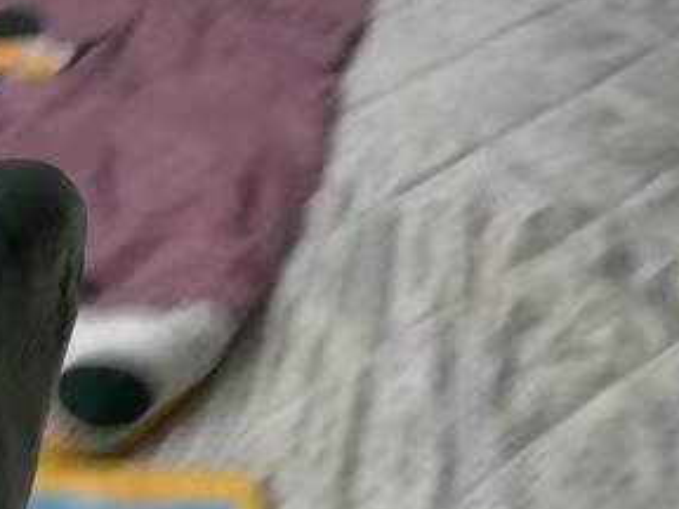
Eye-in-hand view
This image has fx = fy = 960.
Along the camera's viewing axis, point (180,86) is 68.6 cm out.
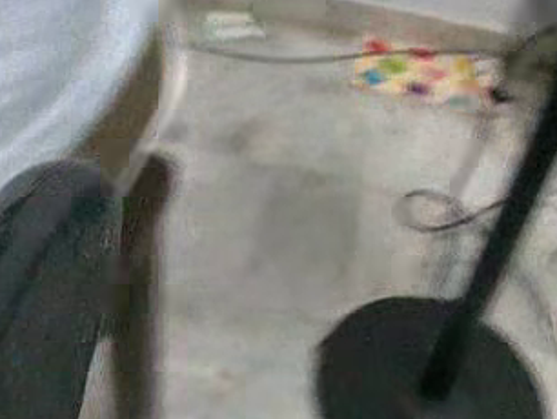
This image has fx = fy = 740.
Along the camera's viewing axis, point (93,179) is 9.4 cm out.
